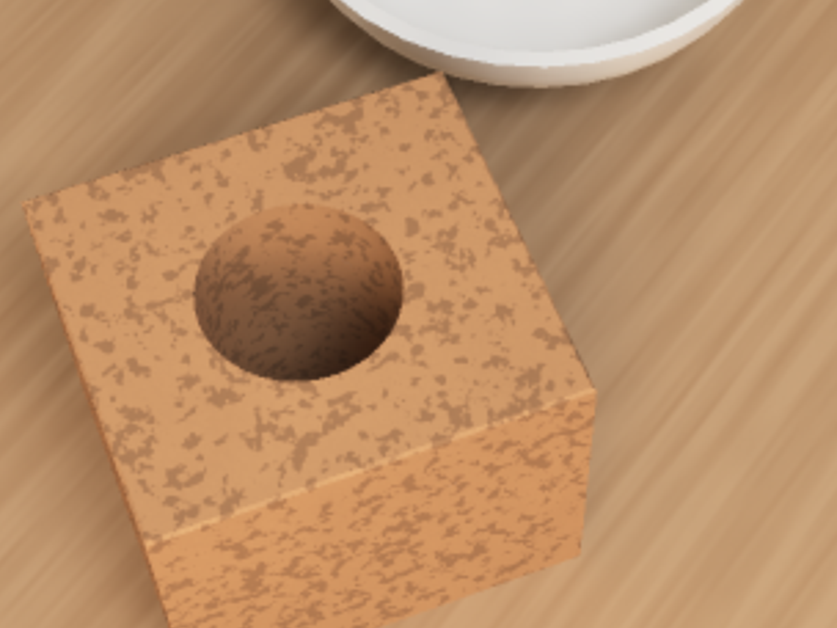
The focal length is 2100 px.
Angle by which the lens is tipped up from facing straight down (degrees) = 32
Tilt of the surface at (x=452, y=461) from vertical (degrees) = 0
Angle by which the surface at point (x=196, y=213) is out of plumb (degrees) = 90
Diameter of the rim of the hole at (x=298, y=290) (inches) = 1.1
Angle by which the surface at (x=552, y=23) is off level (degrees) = 0
